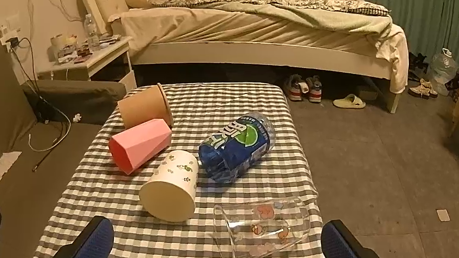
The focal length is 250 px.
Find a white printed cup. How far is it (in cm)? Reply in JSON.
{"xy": [171, 186], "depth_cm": 28.2}
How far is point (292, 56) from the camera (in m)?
1.362
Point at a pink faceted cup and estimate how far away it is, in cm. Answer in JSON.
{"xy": [140, 146], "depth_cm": 36.9}
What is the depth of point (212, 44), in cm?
139.9
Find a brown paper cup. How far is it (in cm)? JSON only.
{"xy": [144, 111], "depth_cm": 42.4}
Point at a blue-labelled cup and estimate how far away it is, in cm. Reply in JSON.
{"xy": [237, 146], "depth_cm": 34.1}
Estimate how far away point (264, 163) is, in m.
0.395
